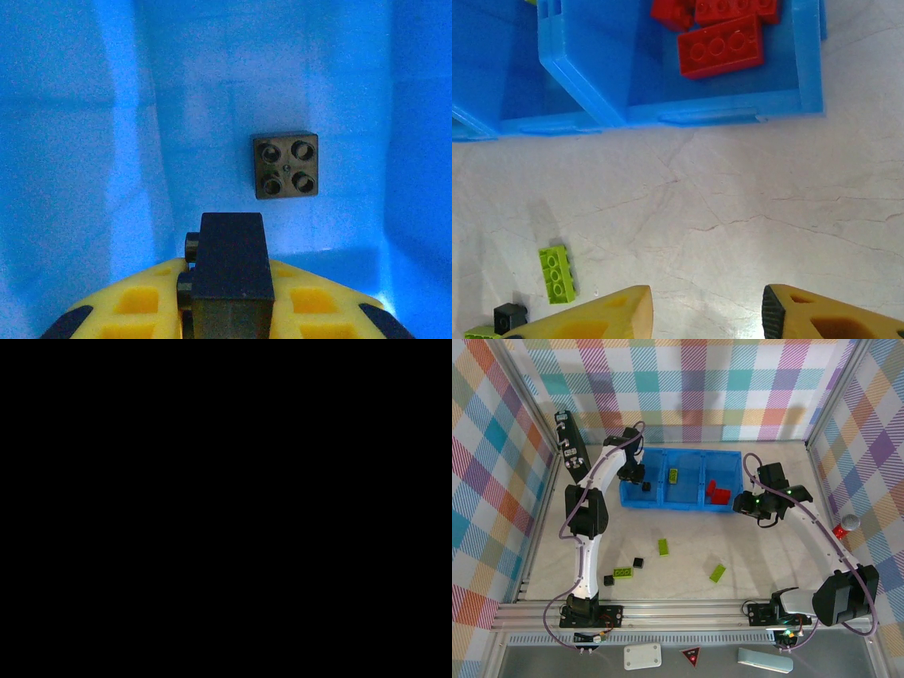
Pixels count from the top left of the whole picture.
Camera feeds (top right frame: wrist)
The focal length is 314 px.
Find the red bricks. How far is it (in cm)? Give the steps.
Location: (721, 44)
Endpoints: (679, 56), (761, 38)
Apparent size = √((761 − 679)² + (56 − 38)²) = 84 px
Real size ≈ 6.5 cm
Distance from the camera = focal length × real size / apparent size = 314 × 6.5 / 84 = 24.3 cm
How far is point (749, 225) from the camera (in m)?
0.262
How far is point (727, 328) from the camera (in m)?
0.278
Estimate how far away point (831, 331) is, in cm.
7.2
